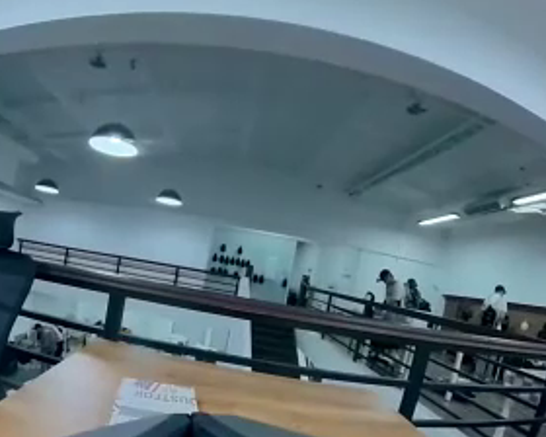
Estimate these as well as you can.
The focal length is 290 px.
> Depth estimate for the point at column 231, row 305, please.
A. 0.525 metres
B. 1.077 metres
B
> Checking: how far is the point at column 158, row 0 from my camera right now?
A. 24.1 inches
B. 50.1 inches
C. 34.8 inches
B
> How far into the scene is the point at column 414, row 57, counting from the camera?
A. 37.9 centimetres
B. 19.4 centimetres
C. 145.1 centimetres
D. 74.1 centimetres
C
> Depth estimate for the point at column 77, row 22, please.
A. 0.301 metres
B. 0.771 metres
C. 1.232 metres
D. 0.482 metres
C
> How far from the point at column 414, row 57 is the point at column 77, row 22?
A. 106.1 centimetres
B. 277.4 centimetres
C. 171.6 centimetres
C
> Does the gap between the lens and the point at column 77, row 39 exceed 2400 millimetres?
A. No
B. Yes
A
